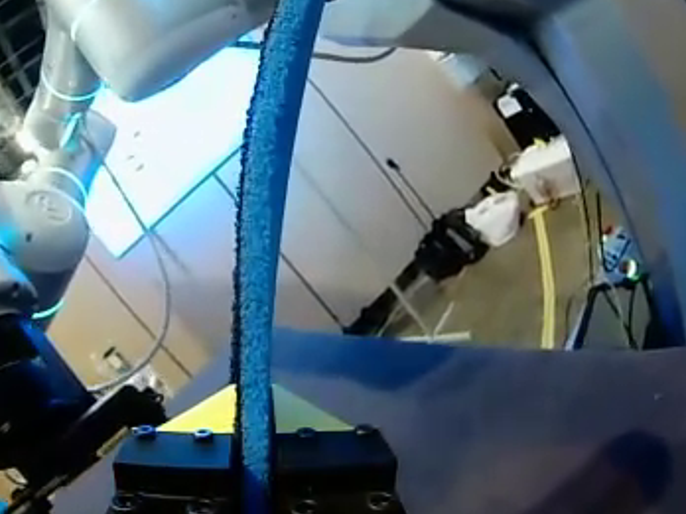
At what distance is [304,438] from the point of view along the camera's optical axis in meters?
0.085

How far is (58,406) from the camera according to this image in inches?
6.09

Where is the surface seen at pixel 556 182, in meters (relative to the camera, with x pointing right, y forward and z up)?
(1.148, 1.976, 0.363)

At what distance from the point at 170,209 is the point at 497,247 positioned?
5.487 feet

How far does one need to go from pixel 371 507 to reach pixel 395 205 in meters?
2.467

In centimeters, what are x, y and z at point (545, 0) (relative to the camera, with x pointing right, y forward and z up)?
(22.5, 33.5, 25.1)

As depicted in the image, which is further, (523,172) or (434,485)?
(523,172)

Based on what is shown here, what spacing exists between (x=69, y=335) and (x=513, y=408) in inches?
86.90

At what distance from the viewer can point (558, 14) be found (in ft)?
1.171

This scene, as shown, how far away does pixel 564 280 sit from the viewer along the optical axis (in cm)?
154.0

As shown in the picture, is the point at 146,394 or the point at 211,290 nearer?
the point at 146,394

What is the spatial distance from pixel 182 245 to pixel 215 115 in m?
0.767

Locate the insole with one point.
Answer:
(280, 140)

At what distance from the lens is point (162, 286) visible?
6.545ft

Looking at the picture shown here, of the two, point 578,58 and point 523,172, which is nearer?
point 578,58

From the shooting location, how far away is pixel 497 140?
2.733 meters

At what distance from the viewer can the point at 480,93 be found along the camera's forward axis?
2606 millimetres

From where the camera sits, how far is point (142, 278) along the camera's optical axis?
196.3cm
